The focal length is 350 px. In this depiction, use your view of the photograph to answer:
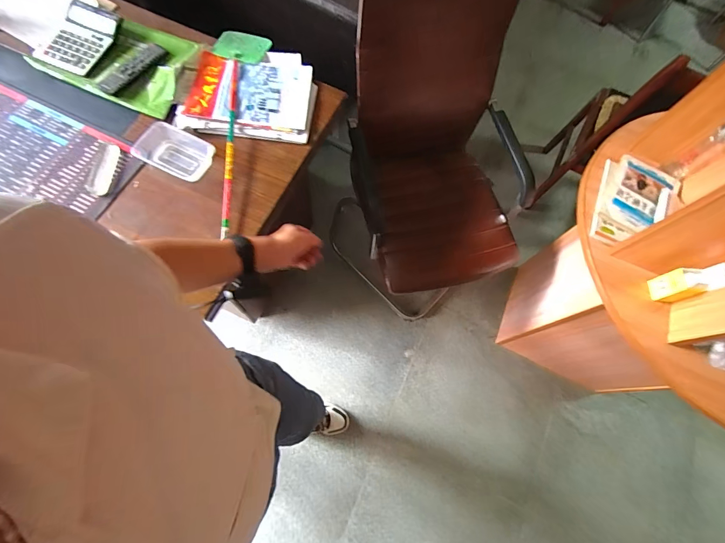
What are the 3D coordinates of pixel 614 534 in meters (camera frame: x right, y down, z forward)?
(0.899, 0.938, 1.264)

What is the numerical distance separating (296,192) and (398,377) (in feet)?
2.956

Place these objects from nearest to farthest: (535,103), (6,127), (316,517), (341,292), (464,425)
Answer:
(6,127), (316,517), (464,425), (341,292), (535,103)

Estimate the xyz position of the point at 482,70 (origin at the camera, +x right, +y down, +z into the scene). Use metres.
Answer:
(0.354, -0.595, 1.047)

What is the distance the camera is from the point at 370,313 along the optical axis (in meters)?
1.529

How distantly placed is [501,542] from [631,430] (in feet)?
2.187

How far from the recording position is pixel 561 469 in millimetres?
1360

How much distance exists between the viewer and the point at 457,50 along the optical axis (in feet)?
3.229

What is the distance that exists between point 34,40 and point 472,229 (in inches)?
52.01

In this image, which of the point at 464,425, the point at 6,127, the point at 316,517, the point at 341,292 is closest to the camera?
the point at 6,127

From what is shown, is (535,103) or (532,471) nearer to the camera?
(532,471)

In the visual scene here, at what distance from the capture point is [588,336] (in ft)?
3.608

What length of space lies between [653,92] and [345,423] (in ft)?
4.713

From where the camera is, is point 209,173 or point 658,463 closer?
point 209,173

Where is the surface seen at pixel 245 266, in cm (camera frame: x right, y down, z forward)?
(-18.7, -0.8, 56.9)

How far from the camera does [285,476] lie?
1.247 m

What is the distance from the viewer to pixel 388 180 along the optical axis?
47.57 inches

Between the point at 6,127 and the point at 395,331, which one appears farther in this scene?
the point at 395,331

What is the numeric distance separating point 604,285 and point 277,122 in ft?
2.843

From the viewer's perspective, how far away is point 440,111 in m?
1.153

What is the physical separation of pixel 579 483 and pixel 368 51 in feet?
5.400

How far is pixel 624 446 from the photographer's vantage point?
1362 millimetres

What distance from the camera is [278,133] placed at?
2.937 feet
